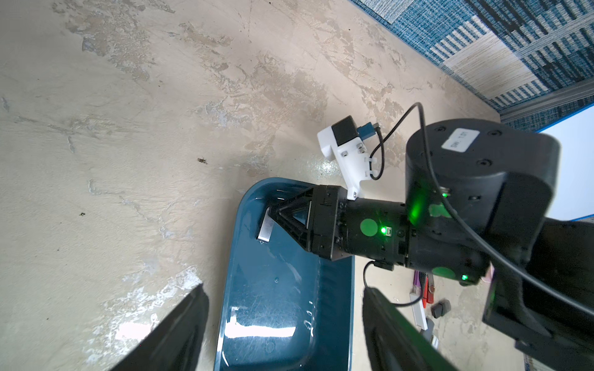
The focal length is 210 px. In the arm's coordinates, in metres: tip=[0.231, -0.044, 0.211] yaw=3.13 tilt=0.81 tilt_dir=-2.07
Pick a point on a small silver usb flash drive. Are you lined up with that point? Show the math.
Small silver usb flash drive: pixel (264, 227)
Spot straight below the gripper: (231, 262)
Gap right in the image ≈ 0.052 m
Gap up in the image ≈ 0.034 m
Image right, in the arm's axes = (cos(yaw), sin(yaw)) = (cos(3.13), sin(3.13)) = (-1.000, 0.012)
Image up, in the arm's axes = (-sin(yaw), cos(yaw)) = (-0.012, -1.000)
Move = gap right · image right + gap up · image up = 0.052 · (-1.000, 0.012) + 0.034 · (-0.012, -1.000) = (-0.052, -0.033) m
New position = tip + move = (0.231, -0.044) + (-0.052, -0.033) = (0.179, -0.077) m
Length of the move = √((-0.052)² + (-0.033)²) = 0.062 m
Lined up (within 0.02 m)? 0.062 ≥ 0.02, so no
